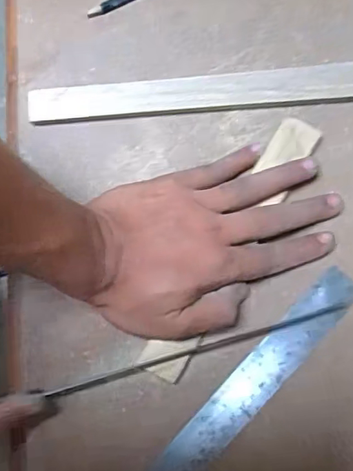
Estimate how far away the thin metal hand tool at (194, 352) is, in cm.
35.9
